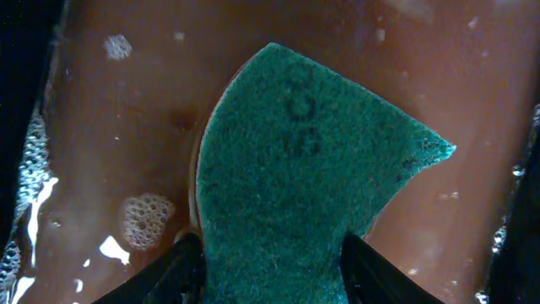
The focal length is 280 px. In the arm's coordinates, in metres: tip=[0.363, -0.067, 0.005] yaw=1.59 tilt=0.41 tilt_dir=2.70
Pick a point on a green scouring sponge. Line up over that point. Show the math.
Green scouring sponge: at (314, 150)
Spot straight below the gripper: (269, 249)
Error right in the image ≈ 0.013 m
Error up in the image ≈ 0.035 m
Image right, in the arm's axes = (cos(yaw), sin(yaw)) = (cos(1.59), sin(1.59)) = (-0.019, 1.000)
Image up, in the arm's axes = (-sin(yaw), cos(yaw)) = (-1.000, -0.019)
Move = error right × image right + error up × image up = 0.013 × (-0.019, 1.000) + 0.035 × (-1.000, -0.019) = (-0.035, 0.012) m
New position = tip + move = (0.363, -0.067) + (-0.035, 0.012) = (0.328, -0.055) m
Length of the move = √((-0.035)² + 0.012²) = 0.037 m
Lined up before the move (within 0.02 m)? 0.037 ≥ 0.02, so no
